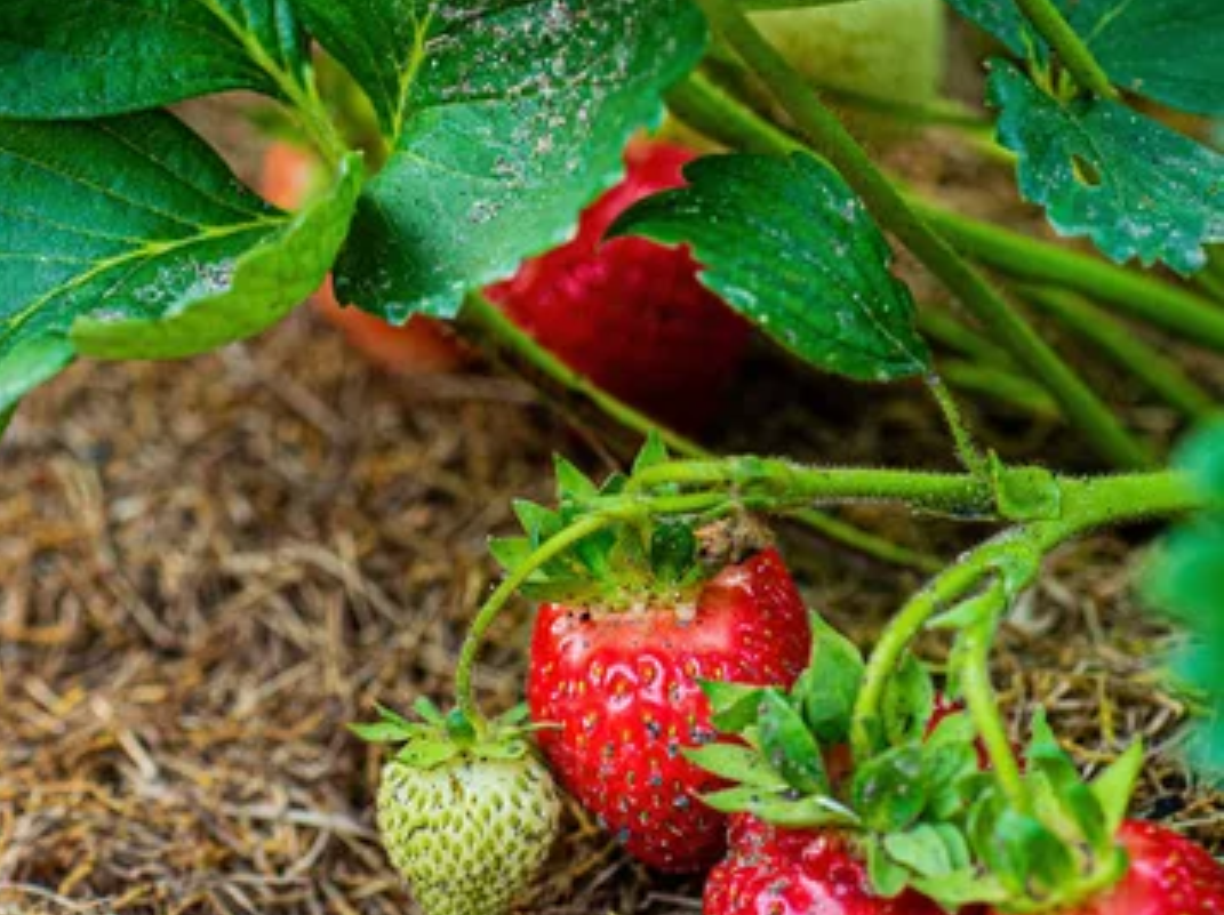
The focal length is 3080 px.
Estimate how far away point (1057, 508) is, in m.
0.336
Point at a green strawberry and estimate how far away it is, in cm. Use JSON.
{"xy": [464, 813], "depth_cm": 34.6}
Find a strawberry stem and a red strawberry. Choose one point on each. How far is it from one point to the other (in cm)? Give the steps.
Strawberry stem: pixel (797, 94), depth ≈ 33.4 cm
Red strawberry: pixel (660, 697), depth ≈ 34.1 cm
Offset in the image plane ≈ 6.8 cm
Depth offset = 34.1 - 33.4 = 0.7 cm
Straight-line distance = √(offset in the image plane² + depth offset²) = √(6.8² + 0.7²) = 6.8 cm
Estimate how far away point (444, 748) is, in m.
0.352
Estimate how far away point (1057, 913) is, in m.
0.304
